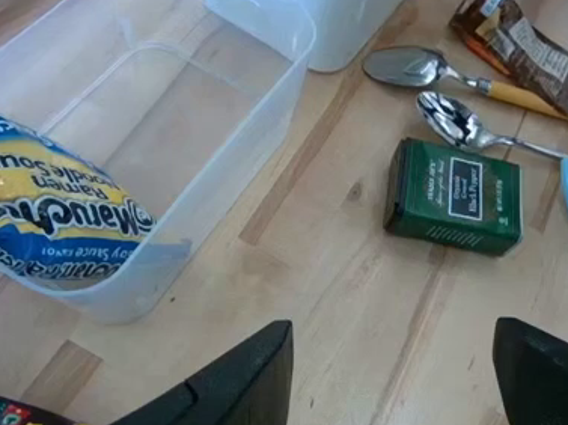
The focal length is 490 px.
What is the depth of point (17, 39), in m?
0.319
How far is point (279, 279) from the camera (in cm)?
29.1
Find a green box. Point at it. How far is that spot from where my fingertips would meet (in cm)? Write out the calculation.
Where the fingertips would meet: pixel (396, 338), depth ≈ 11.0 cm
Green box: pixel (455, 187), depth ≈ 30.3 cm
Ahead = object depth - fingertip depth = 30.3 - 11.0 = 19.3 cm
Right of the fingertips ≈ 5.5 cm
Down from the fingertips ≈ -6.0 cm
Distance = √(ahead² + right² + down²) = √(19.3² + 5.5² + (-6.0)²) = 20.9 cm
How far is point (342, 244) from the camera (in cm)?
30.8
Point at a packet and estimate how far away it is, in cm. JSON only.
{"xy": [549, 70], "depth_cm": 39.7}
